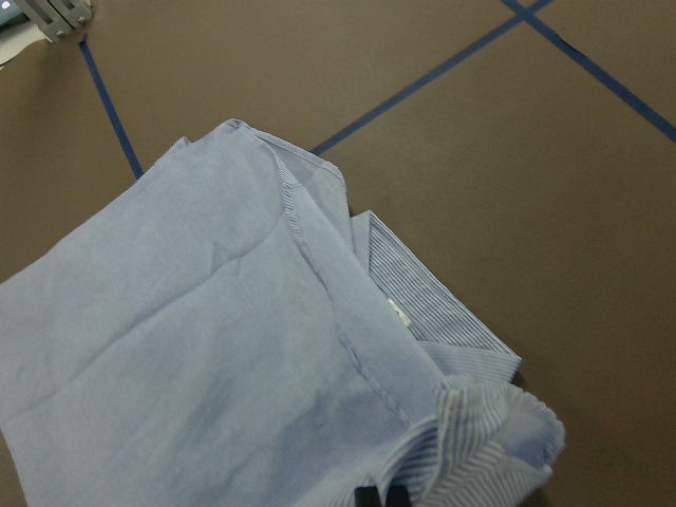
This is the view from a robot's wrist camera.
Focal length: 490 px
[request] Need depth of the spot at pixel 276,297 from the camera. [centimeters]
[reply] About 40.0 centimeters.
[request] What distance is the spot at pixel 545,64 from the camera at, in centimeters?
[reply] About 42.4 centimeters.
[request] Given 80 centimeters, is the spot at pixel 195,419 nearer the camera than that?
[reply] Yes.
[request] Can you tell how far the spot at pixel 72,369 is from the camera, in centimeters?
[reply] About 42.5 centimeters.
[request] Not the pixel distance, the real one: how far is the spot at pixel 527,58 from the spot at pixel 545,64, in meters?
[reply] About 0.017 meters.
